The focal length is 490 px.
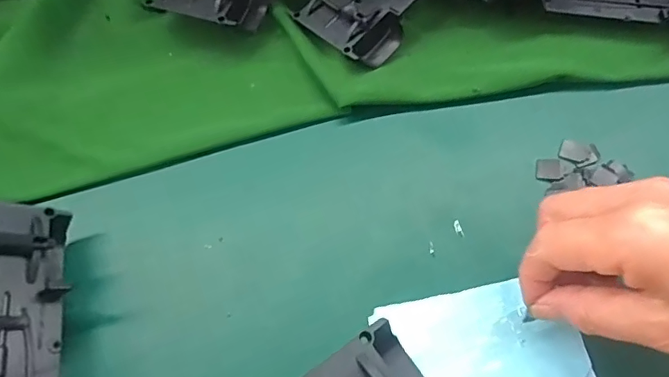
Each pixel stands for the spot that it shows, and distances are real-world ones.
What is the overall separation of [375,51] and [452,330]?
187 mm

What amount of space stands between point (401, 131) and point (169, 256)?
154 mm

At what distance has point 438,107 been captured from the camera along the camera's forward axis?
31.5 cm

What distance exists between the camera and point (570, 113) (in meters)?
0.300

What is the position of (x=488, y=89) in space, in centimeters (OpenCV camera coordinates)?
(10.3, -6.6, 31.3)

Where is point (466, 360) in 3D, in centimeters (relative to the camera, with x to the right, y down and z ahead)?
(6.6, 8.4, 24.3)

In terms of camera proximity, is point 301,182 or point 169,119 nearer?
point 301,182

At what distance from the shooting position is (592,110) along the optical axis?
0.984ft

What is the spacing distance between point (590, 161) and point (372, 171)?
13.7cm

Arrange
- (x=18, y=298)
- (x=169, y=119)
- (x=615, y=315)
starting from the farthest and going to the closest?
(x=169, y=119) → (x=18, y=298) → (x=615, y=315)

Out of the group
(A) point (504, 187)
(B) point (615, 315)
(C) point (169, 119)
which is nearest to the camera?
(B) point (615, 315)

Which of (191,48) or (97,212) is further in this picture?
(191,48)

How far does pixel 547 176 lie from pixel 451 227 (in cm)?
7.0

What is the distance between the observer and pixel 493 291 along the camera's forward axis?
258mm

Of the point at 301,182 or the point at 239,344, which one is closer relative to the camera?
the point at 239,344

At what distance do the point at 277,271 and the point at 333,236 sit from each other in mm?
36

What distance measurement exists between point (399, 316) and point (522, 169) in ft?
0.387

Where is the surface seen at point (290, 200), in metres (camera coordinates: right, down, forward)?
(-0.024, 0.007, 0.296)

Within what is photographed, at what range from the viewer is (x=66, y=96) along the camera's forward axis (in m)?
0.331

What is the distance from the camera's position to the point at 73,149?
12.59 inches

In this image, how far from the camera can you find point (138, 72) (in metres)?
0.345

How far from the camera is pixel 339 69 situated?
12.81 inches

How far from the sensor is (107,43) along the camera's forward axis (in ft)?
1.183
